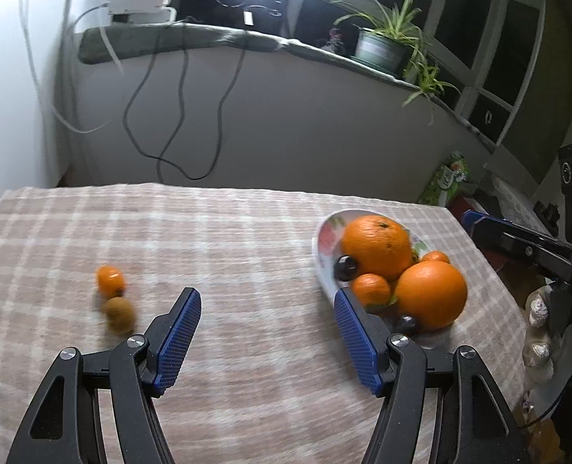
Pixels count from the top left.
- How far is the surface at (210,271) from me, looking through this camera?
- ~213 millimetres.
- Give the depth of the cloth near (232,233) relative to the camera.
- ~253 millimetres.
- For this image, determine the depth of the surface at (356,404).
- ~157 millimetres.
